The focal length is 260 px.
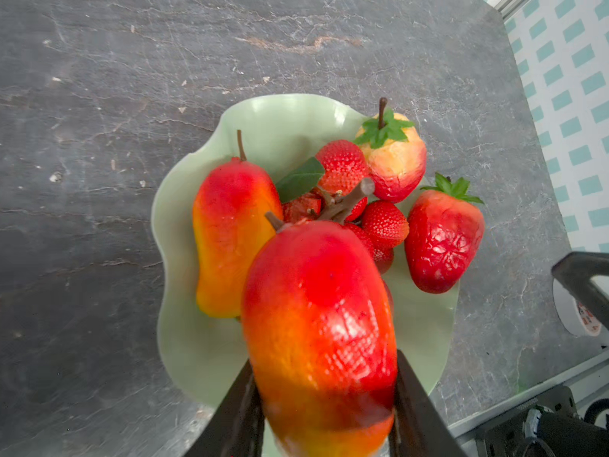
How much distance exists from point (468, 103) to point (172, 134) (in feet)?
1.491

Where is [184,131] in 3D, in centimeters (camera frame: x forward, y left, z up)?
(21.6, 9.8, 7.5)

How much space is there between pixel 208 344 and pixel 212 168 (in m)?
0.094

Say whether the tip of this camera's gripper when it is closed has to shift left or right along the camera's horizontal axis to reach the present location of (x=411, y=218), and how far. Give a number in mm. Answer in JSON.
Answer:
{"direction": "right", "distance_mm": 82}

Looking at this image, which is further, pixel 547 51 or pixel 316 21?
pixel 547 51

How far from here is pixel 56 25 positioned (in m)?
0.197

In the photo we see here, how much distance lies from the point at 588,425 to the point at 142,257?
0.437 metres

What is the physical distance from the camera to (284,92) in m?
0.266

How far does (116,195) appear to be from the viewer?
0.188 m

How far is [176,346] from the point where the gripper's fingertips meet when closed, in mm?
80

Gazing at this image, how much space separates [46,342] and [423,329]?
0.827ft

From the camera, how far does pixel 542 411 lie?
28.4 centimetres

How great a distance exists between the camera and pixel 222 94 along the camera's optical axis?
0.237m

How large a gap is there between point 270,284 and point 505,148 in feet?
1.769

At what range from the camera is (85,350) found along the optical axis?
0.165 meters

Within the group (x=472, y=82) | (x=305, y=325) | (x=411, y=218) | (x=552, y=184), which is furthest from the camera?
(x=552, y=184)

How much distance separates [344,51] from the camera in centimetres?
31.6

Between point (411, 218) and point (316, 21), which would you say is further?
point (316, 21)

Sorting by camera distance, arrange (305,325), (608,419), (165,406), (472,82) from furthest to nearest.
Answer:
1. (472,82)
2. (608,419)
3. (165,406)
4. (305,325)

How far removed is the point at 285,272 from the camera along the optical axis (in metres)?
0.075

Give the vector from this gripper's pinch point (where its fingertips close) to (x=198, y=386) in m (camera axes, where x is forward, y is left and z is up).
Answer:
(0.038, 0.058, -0.025)

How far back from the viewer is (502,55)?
0.522 metres

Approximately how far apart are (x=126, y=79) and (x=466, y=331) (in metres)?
0.409

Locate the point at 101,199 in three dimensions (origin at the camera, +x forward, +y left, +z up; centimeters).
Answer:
(18.4, 13.8, 1.9)

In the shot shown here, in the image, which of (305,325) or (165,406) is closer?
(305,325)

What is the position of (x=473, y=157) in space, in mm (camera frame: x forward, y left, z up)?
(383, -269, 106)

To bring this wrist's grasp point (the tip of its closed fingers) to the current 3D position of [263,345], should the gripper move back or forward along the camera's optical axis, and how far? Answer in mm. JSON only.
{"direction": "back", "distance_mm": 22}
